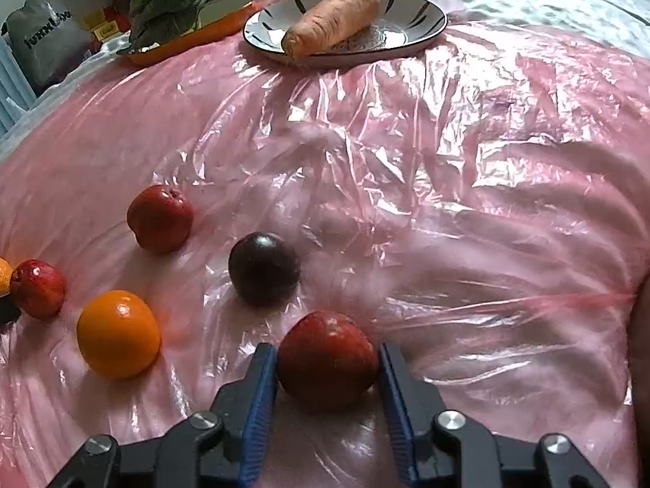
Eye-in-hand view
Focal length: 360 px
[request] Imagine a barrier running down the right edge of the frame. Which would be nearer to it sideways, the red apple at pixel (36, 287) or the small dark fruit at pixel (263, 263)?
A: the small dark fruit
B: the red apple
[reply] A
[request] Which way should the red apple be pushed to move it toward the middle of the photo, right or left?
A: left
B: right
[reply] B
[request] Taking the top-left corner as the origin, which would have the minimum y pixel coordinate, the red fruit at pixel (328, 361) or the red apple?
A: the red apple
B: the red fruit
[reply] A
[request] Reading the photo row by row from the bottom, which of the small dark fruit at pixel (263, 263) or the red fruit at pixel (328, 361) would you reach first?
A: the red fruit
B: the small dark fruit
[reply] A
